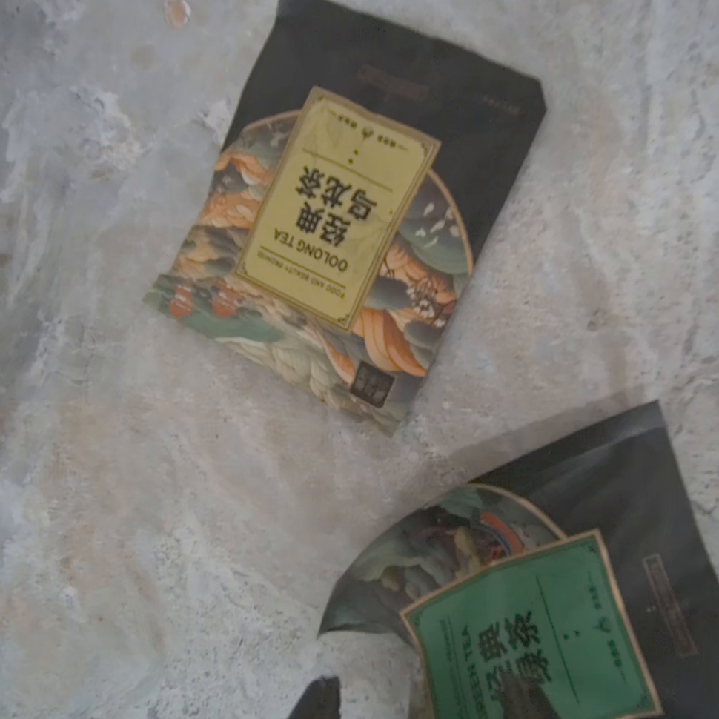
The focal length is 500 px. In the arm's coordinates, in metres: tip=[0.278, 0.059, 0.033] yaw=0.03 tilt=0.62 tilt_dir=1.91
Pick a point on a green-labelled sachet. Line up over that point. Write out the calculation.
Green-labelled sachet: at (546, 638)
Spot straight below the gripper: (435, 677)
Error right in the image ≈ 0.023 m
Error up in the image ≈ 0.007 m
Image right, in the arm's axes = (cos(yaw), sin(yaw)) = (cos(0.03), sin(0.03)) = (1.000, 0.030)
Image up, in the arm's axes = (-sin(yaw), cos(yaw)) = (-0.030, 1.000)
Move = error right · image right + error up · image up = 0.023 · (1.000, 0.030) + 0.007 · (-0.030, 1.000) = (0.023, 0.008) m
Goal = tip + move = (0.278, 0.059) + (0.023, 0.008) = (0.301, 0.067) m
Distance to move = √(0.023² + 0.008²) = 0.024 m
Lined up before the move (within 0.02 m)? 0.024 ≥ 0.02, so no
